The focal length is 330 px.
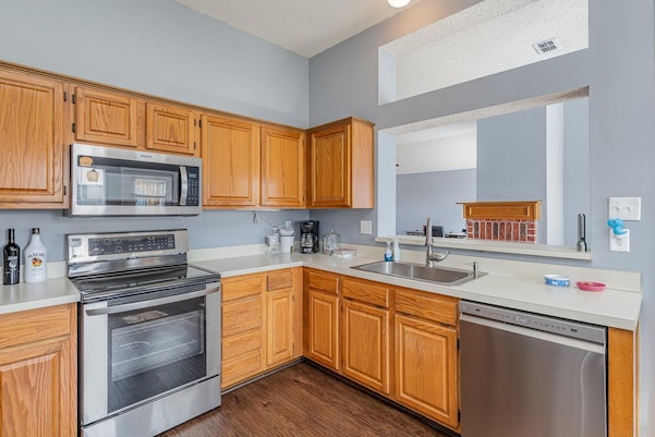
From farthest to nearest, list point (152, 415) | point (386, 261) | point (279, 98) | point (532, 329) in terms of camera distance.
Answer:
point (279, 98) > point (386, 261) > point (152, 415) > point (532, 329)

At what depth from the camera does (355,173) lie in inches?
112

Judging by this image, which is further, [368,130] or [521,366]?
[368,130]

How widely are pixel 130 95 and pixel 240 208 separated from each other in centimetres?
110

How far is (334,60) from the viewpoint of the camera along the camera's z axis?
3.38m

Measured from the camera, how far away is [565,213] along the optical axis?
17.0 ft

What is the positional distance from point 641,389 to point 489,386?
2.67ft

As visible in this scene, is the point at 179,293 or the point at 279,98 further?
the point at 279,98

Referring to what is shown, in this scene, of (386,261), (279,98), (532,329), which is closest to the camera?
(532,329)

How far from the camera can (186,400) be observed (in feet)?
6.76

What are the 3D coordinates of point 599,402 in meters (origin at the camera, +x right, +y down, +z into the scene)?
(1.14, 0.77, 1.37)

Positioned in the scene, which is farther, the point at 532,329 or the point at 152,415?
the point at 152,415

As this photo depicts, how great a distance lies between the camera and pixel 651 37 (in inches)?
67.2

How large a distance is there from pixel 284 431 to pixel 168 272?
1.28 metres

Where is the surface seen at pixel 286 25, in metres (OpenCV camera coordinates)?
(-0.38, -1.77, 3.00)

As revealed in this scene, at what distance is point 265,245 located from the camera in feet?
10.7

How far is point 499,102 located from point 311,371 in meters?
2.49

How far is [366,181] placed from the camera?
9.72ft

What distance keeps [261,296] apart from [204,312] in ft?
1.60

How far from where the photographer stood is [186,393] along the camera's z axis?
206 centimetres

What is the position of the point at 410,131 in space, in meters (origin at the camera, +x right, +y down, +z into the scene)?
(0.74, -0.78, 2.95)

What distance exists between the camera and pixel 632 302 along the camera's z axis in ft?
5.11

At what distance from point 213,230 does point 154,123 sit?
1014 millimetres
